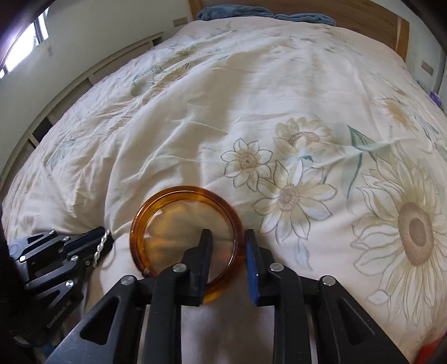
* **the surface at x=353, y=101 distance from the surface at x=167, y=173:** 231 mm.
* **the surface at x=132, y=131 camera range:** 130 mm.
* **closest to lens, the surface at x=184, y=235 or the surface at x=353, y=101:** The surface at x=184, y=235.
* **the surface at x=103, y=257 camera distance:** 103 mm.
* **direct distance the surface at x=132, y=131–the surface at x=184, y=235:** 103 mm.
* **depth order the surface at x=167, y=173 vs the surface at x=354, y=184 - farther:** The surface at x=167, y=173.
